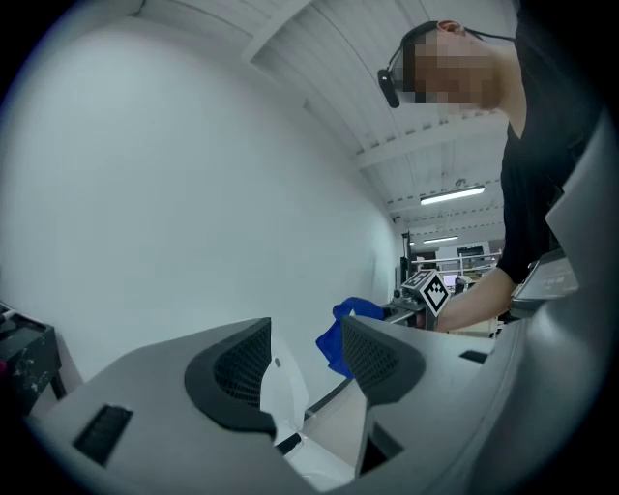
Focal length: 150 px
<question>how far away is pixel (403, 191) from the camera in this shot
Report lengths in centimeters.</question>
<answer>Maybe 219.8cm.</answer>
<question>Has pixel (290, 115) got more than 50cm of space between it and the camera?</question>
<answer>Yes.</answer>
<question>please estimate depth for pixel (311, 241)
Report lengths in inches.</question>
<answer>Somewhere near 32.8in.</answer>
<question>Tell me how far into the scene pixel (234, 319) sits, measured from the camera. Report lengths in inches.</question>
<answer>I'd say 17.5in.</answer>
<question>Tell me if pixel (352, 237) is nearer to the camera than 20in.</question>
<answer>No.</answer>
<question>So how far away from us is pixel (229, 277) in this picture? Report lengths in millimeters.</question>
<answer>I'd say 468mm.</answer>
